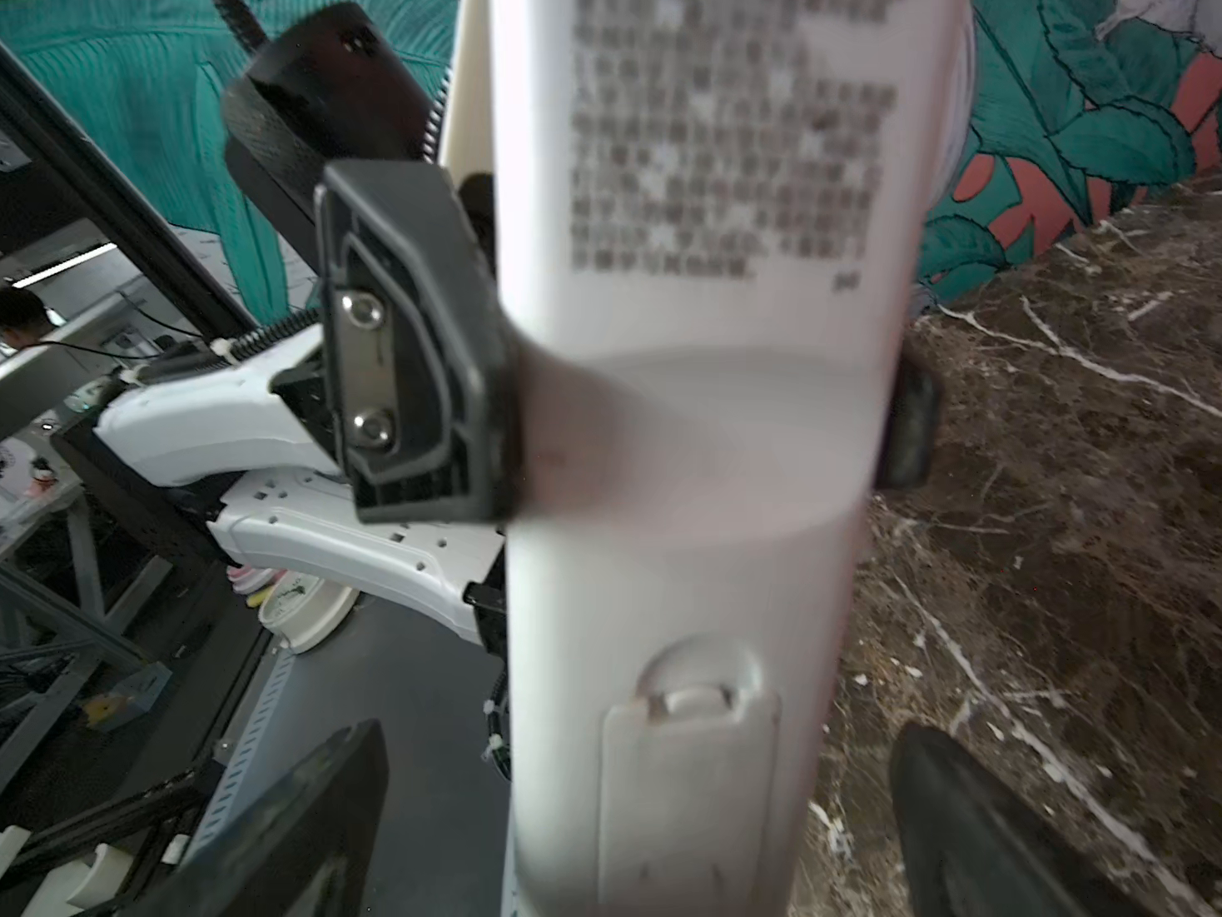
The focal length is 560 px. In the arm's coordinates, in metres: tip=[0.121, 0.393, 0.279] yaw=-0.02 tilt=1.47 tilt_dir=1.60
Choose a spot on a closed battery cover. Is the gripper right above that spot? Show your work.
Closed battery cover: at (687, 781)
Spot straight below the gripper: (626, 756)
Gap right in the image: about 0.014 m
Gap up in the image: about -0.011 m
Image right, in the arm's axes = (cos(yaw), sin(yaw)) = (cos(-0.02), sin(-0.02)) = (1.000, -0.020)
Image up, in the arm's axes = (-sin(yaw), cos(yaw)) = (0.020, 1.000)
Move = gap right * image right + gap up * image up = 0.014 * (1.000, -0.020) + (-0.011) * (0.020, 1.000) = (0.014, -0.011) m
New position = tip + move = (0.121, 0.393) + (0.014, -0.011) = (0.135, 0.382) m
Length of the move = sqrt(0.014^2 + (-0.011)^2) = 0.018 m
Lined up (within 0.02 m)? 0.018 < 0.02, so yes
